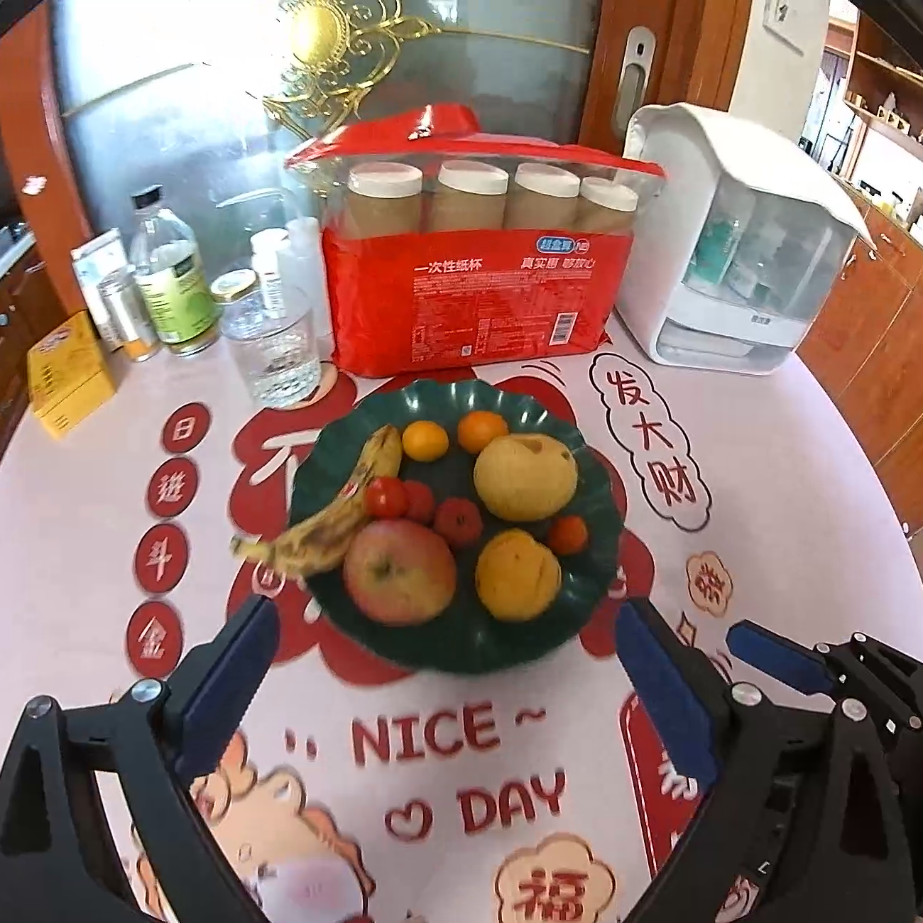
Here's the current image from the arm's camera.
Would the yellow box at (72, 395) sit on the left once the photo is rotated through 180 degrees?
No.
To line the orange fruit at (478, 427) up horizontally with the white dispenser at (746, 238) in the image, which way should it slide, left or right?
Right.
